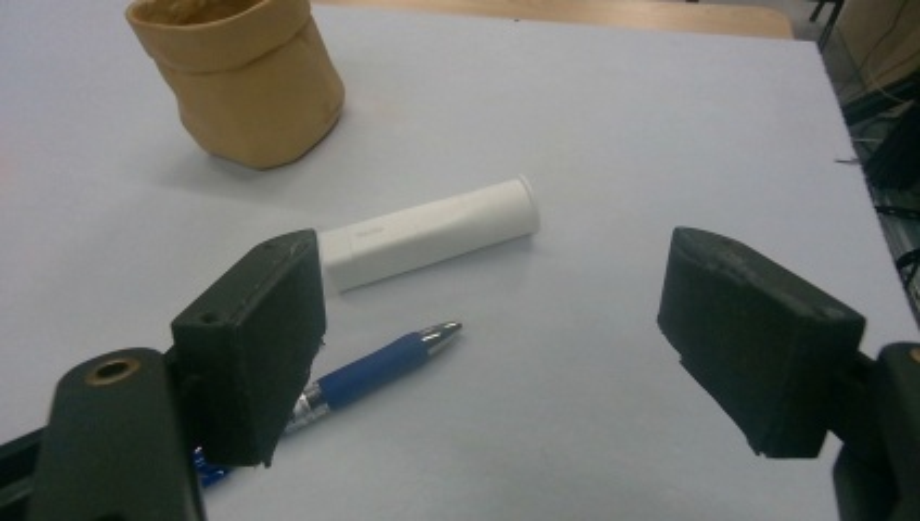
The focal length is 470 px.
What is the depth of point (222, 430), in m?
0.071
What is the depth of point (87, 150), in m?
0.272
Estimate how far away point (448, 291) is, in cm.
19.2
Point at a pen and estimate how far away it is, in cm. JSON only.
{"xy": [339, 387], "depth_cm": 15.8}
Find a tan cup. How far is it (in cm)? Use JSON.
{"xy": [237, 53], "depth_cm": 20.5}
